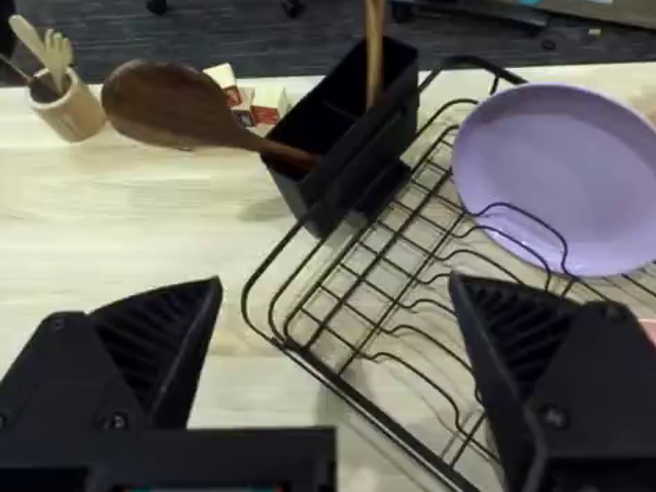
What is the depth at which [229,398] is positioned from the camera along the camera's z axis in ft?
1.455

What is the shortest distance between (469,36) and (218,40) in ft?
3.040

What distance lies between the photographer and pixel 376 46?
0.415m

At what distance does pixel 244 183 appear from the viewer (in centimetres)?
53.0

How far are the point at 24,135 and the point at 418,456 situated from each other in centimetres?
54.7

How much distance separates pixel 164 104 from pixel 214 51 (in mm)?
1721

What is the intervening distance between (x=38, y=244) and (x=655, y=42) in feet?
6.603

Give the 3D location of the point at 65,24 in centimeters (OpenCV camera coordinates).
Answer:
(-104.7, -88.8, 201.0)

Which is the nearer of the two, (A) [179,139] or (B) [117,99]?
(B) [117,99]

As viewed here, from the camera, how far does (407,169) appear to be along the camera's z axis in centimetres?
47.4

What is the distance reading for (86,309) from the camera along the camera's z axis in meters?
0.489

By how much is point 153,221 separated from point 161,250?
36 mm

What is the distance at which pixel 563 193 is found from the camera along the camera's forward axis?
41.5cm

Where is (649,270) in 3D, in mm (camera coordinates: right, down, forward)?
(287, 22, 453)

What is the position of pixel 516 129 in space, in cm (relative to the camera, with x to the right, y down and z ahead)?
(15.0, -9.3, 40.4)

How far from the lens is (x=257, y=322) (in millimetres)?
469

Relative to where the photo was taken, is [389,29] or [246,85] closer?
[246,85]

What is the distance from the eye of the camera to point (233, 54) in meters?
1.861

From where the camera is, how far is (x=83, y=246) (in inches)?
20.38

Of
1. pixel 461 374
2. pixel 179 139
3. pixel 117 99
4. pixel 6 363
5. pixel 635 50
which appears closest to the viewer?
pixel 117 99

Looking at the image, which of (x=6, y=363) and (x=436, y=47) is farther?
(x=436, y=47)

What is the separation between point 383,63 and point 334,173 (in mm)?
116

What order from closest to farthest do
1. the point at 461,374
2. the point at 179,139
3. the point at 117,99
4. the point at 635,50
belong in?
the point at 117,99
the point at 179,139
the point at 461,374
the point at 635,50
